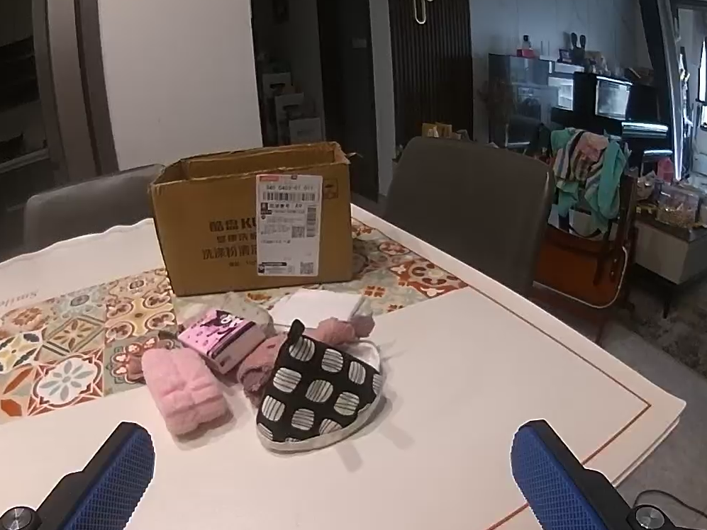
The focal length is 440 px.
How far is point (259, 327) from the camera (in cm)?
38.2
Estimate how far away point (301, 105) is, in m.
3.75
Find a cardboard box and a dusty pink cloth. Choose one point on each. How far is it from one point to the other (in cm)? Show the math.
Cardboard box: pixel (232, 213), depth ≈ 47.9 cm
Dusty pink cloth: pixel (184, 389), depth ≈ 31.5 cm
Gap in the image plane ≈ 16.4 cm
Depth gap = 47.9 - 31.5 = 16.4 cm
Distance = √(gap in the image plane² + depth gap²) = √(16.4² + 16.4²) = 23.2 cm
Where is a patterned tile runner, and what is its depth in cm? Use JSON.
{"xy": [67, 351], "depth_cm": 43.7}
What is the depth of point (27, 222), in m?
0.79
